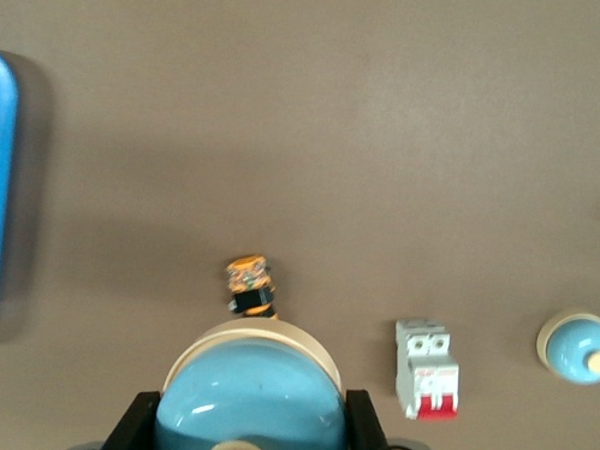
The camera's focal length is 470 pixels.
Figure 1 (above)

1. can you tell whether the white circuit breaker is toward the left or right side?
right
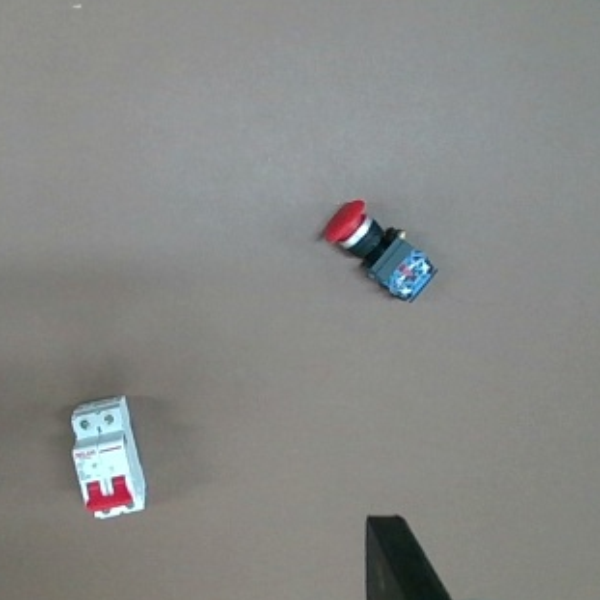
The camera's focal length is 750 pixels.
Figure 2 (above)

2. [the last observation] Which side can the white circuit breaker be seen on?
left
